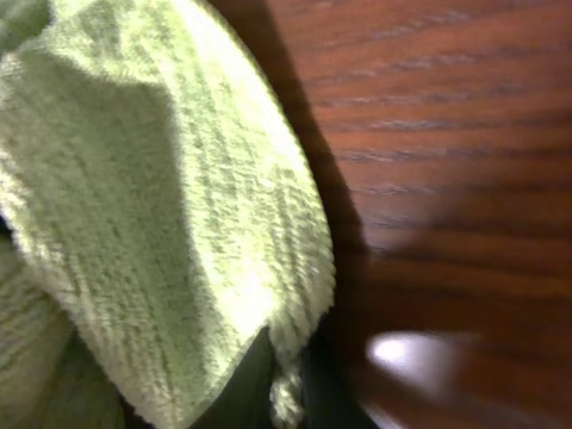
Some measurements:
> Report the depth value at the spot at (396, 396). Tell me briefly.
From the lens, the spot at (396, 396) is about 85 mm away.
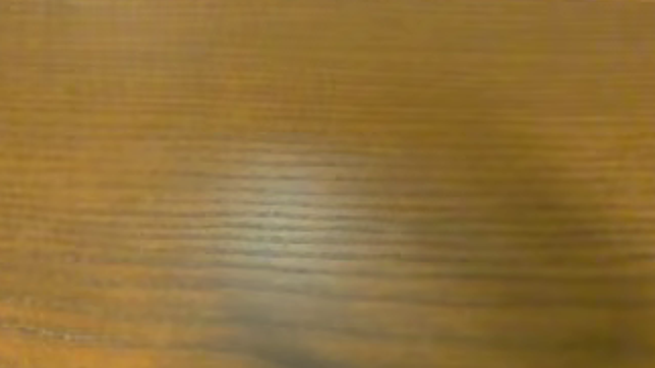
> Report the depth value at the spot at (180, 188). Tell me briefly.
From the lens, the spot at (180, 188) is about 228 mm away.
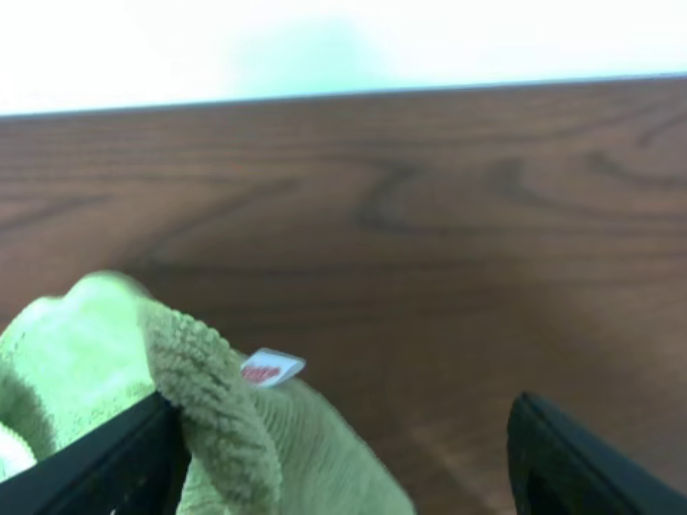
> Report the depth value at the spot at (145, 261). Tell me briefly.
From the lens, the spot at (145, 261) is about 261 mm away.
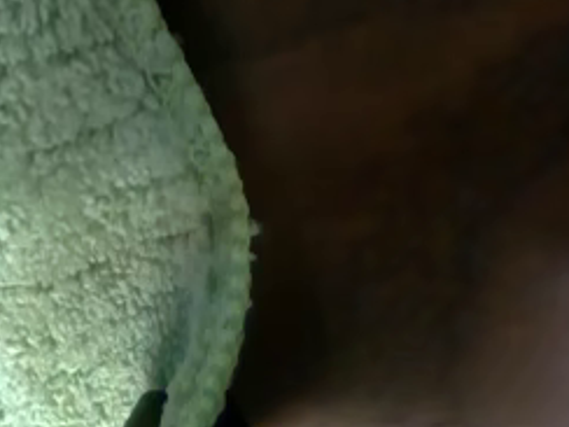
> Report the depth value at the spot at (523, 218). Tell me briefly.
From the lens, the spot at (523, 218) is about 62 mm away.
